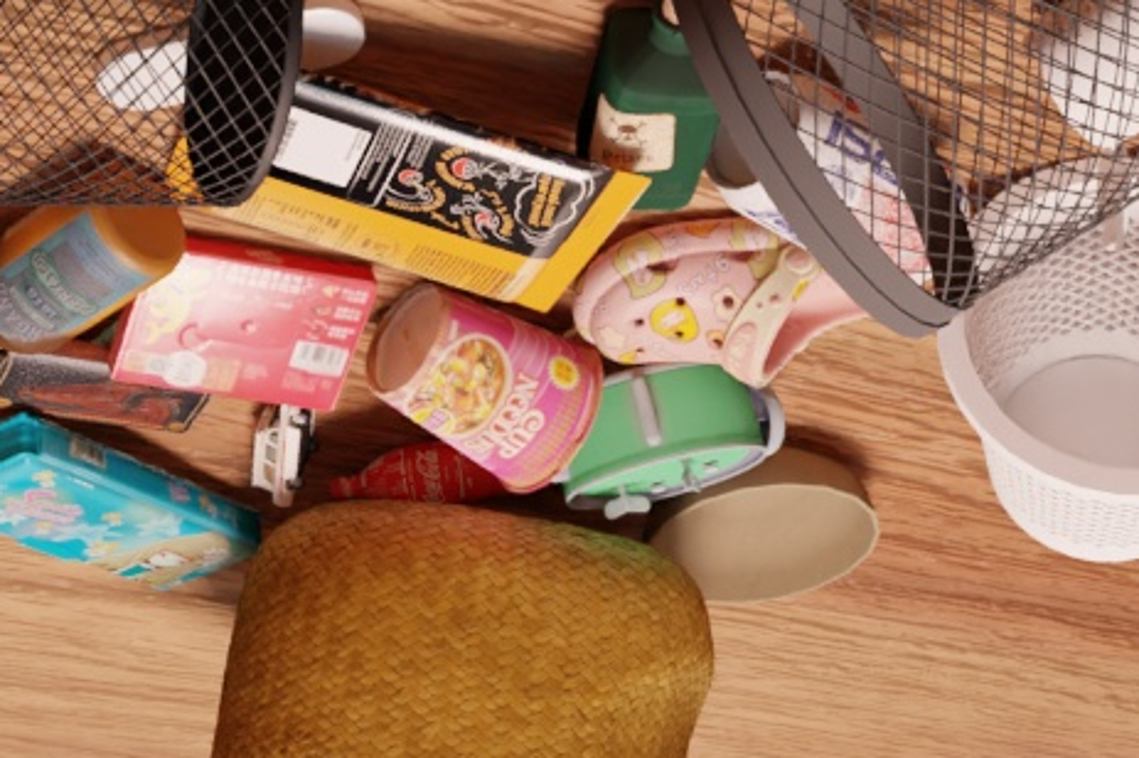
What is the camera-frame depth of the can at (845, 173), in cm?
117.1
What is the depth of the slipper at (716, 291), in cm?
125.5
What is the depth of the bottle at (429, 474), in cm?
140.2
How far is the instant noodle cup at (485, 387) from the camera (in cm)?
128.5
